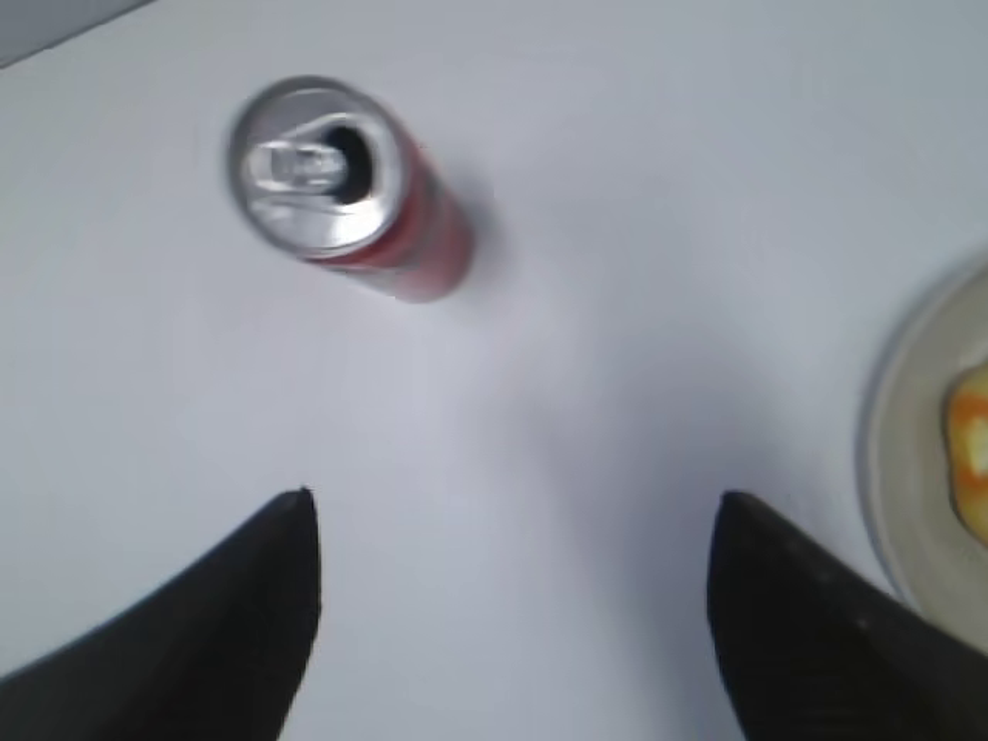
Laterally, the plate @ 911,448 lies away from the gripper tips by 16.7 cm to the right.
The plate @ 911,448 lies at roughly 31.2 cm from the camera.
